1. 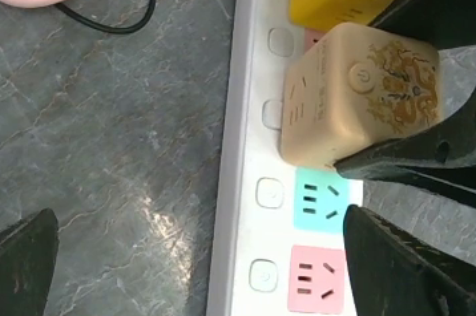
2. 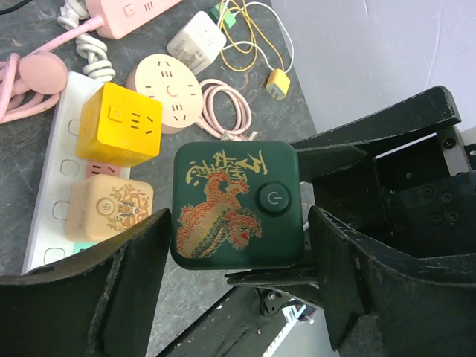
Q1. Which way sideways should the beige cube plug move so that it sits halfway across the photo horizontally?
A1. right

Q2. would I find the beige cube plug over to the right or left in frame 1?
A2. right

